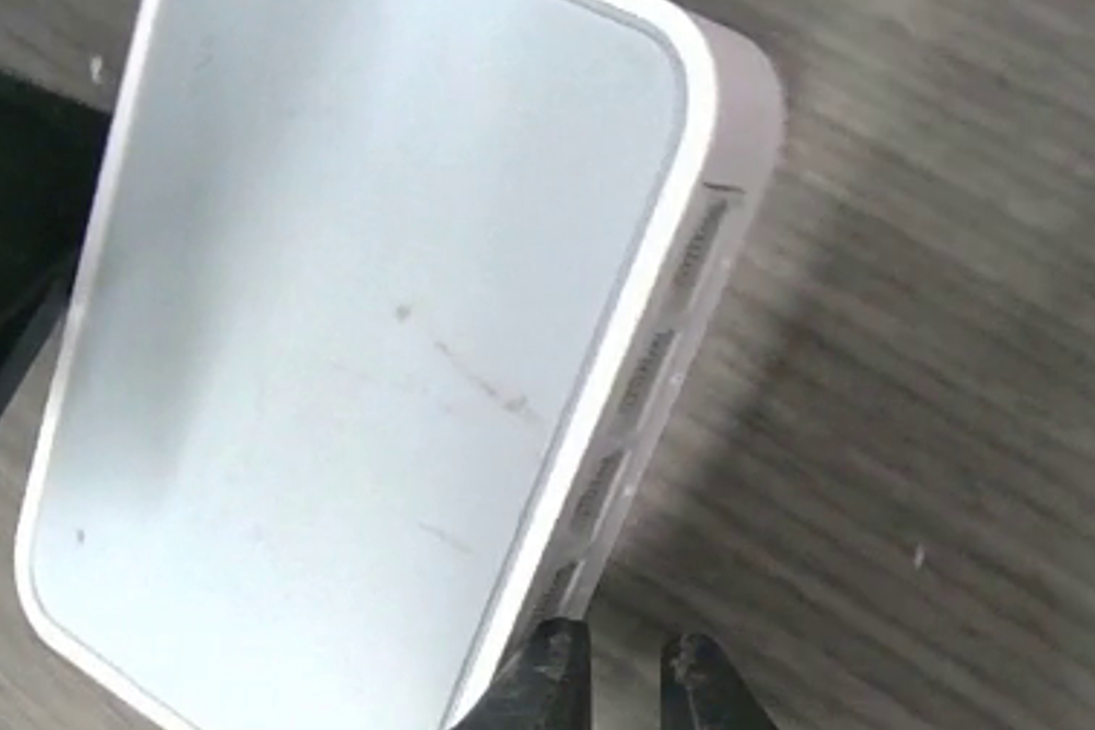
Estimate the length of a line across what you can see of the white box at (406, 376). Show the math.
True size ≈ 7.1 cm
Edge pixels: (86, 241), (638, 475)
Apparent size = √((638 − 86)² + (475 − 241)²) = 600 px
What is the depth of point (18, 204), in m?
0.147
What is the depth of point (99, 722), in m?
0.196
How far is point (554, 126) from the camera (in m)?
0.122
